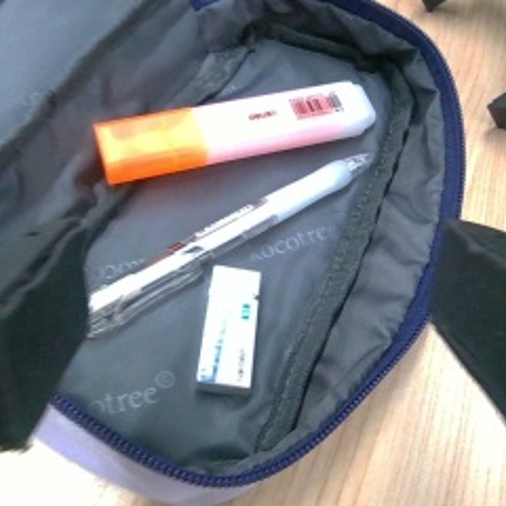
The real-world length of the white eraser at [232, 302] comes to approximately 4 cm.
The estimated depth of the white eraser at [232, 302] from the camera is 16 cm.
